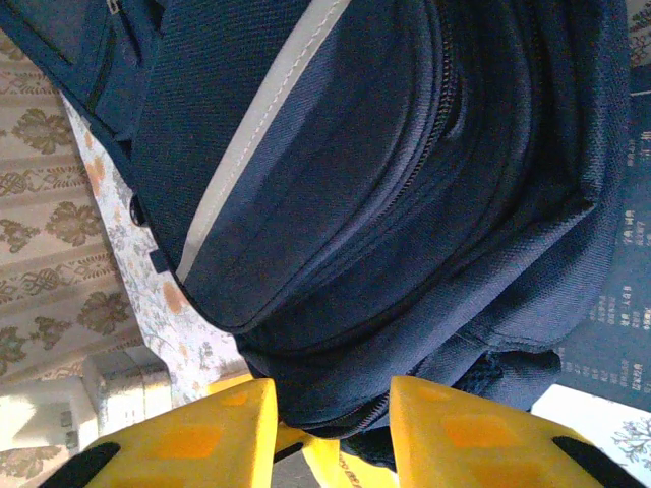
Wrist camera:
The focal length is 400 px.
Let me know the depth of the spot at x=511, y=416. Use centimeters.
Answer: That's 7 centimeters.
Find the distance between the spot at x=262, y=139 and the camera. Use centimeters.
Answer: It's roughly 15 centimeters from the lens.
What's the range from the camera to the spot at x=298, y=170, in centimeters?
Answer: 15 centimeters.
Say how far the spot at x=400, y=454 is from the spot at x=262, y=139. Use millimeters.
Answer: It comes to 112 millimeters.
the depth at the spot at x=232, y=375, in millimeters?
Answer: The depth is 394 millimeters.
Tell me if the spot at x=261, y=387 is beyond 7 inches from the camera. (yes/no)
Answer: no
